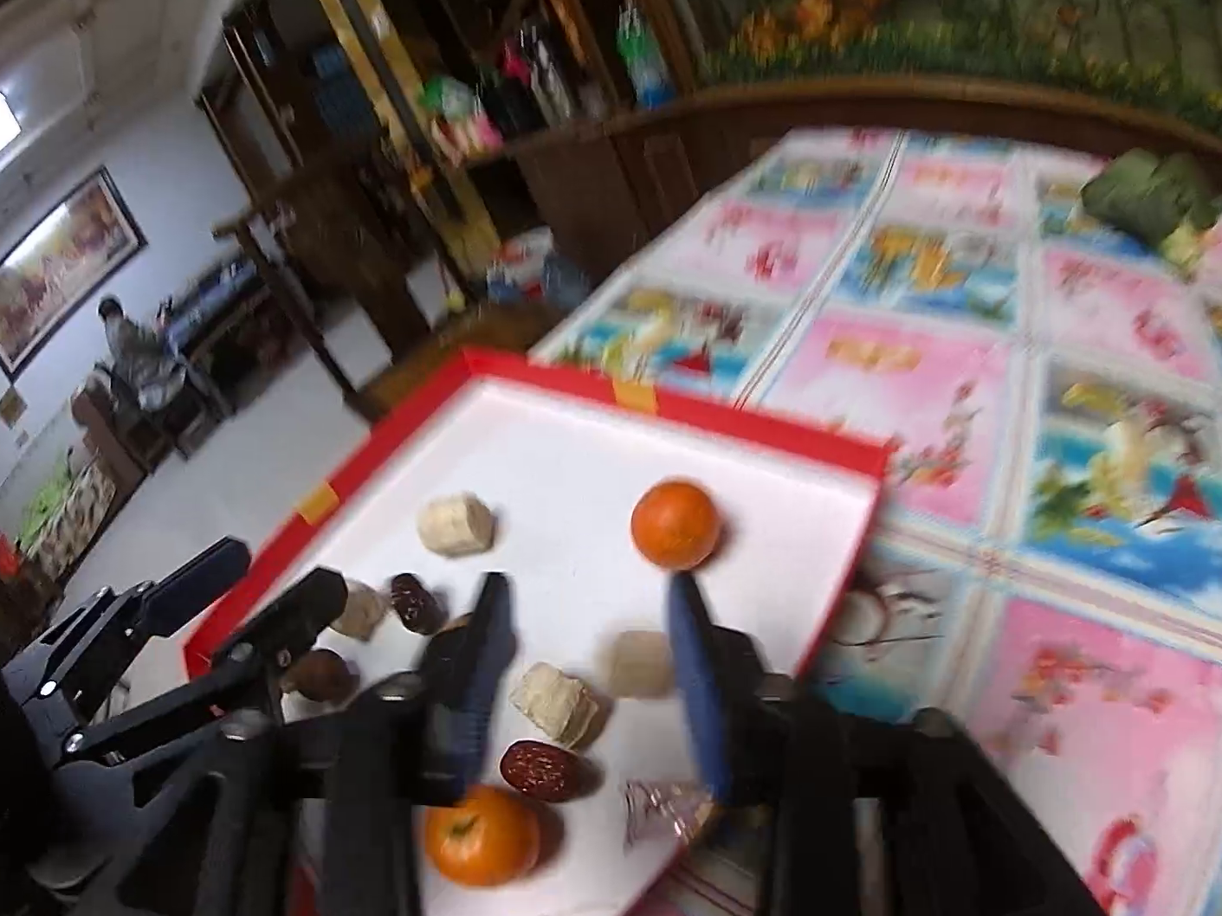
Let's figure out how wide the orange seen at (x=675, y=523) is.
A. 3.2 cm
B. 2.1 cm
A
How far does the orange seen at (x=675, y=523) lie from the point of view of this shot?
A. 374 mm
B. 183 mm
B
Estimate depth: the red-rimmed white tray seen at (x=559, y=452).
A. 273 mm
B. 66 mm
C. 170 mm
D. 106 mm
A
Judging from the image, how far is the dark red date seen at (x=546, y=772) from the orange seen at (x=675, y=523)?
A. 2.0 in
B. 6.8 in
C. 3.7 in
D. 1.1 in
C
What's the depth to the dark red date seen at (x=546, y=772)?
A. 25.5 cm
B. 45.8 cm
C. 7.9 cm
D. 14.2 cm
D
